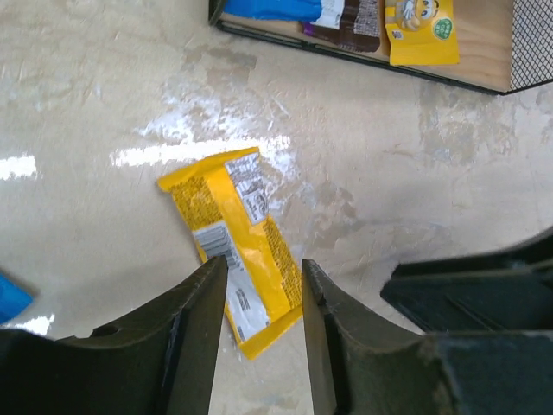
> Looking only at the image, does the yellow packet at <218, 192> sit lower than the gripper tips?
No.
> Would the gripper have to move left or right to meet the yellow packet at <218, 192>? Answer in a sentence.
Horizontally, the yellow packet at <218, 192> is offset from the gripper to the left.
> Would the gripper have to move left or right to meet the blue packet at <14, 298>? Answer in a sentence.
Horizontally, the blue packet at <14, 298> is offset from the gripper to the left.
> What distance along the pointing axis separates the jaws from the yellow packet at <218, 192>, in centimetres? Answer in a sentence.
The axial distance from the jaws to the yellow packet at <218, 192> is 5.9 cm.
